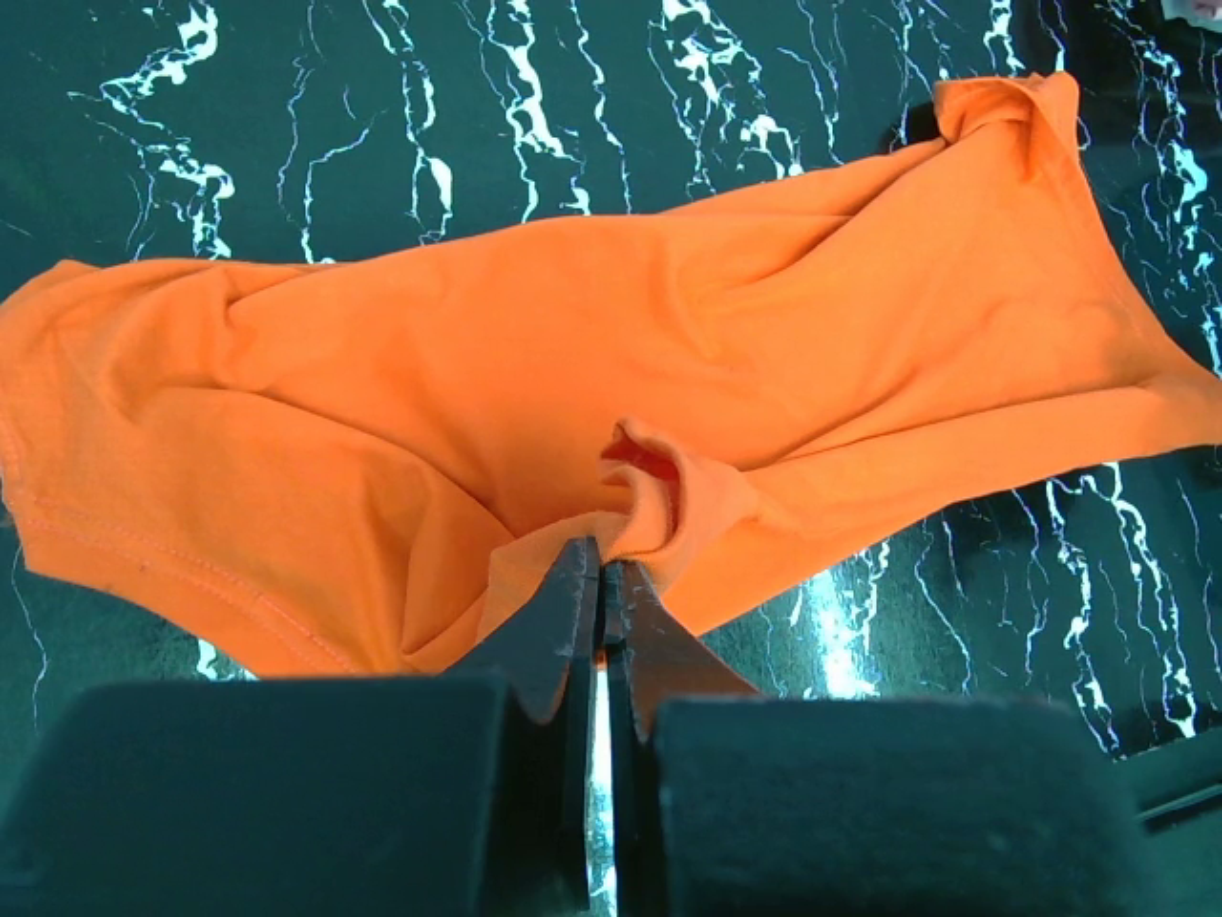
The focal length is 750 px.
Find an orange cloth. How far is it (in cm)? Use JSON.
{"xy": [333, 467], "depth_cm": 32.3}
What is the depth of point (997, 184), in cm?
43.2
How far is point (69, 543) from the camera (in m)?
0.29
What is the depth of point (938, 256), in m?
0.41
